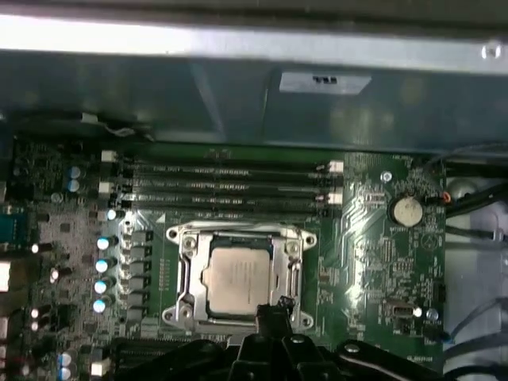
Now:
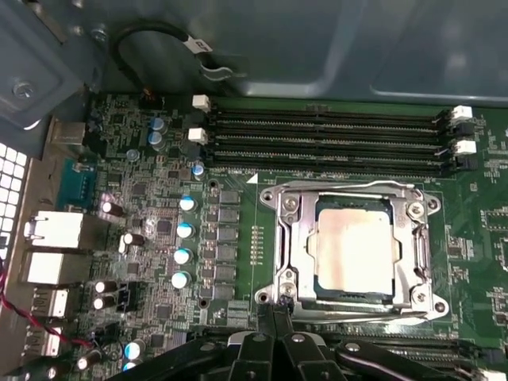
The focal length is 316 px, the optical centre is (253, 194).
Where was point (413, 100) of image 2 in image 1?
[302, 147]
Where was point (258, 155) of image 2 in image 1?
[165, 199]
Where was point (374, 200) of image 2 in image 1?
[259, 239]
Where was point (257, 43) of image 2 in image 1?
[146, 118]
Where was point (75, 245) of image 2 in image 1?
[6, 289]
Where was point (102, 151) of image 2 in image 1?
[29, 195]
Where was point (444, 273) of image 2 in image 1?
[313, 296]
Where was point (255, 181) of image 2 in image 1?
[163, 220]
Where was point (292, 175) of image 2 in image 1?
[194, 215]
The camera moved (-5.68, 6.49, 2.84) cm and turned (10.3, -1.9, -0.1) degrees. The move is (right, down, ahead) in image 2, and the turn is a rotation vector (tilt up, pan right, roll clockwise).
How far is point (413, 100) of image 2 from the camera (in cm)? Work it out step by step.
Same point in image 1: (302, 147)
Lens distortion: small
Without the rotation = (302, 147) rotated by (-10.3, 1.9, 0.1) degrees = (312, 204)
Parallax in y = 204 − 100 = 104 px
Pixels from centre = 204 − 194 = 10 px
Depth = (focal length × move down − pixels from centre × move ahead) ÷ parallax = (316 × 6.49 − 10 × 2.84) ÷ 104 = (2050.84 − 28.4) ÷ 104 = 2022.44 ÷ 104 = 19.4 cm
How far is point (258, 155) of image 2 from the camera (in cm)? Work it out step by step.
Same point in image 1: (165, 199)
Lens distortion: small
Without the rotation = (165, 199) rotated by (-10.3, 1.9, 0.1) degrees = (175, 256)
Parallax in y = 256 − 155 = 101 px
Pixels from centre = 256 − 194 = 62 px
Depth = (focal length × move down − pixels from centre × move ahead) ÷ parallax = (316 × 6.49 − 62 × 2.84) ÷ 101 = (2050.84 − 176.08) ÷ 101 = 1874.76 ÷ 101 = 18.6 cm
